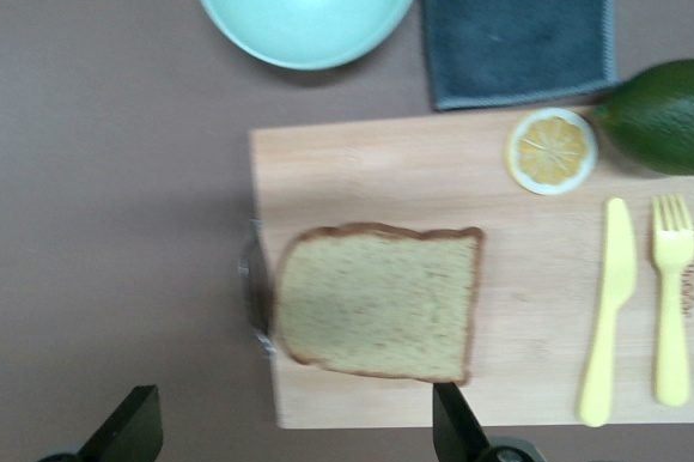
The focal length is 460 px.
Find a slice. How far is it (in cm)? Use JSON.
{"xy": [375, 298], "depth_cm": 32.9}
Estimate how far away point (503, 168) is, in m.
0.32
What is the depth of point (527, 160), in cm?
31.5
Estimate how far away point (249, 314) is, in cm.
36.4
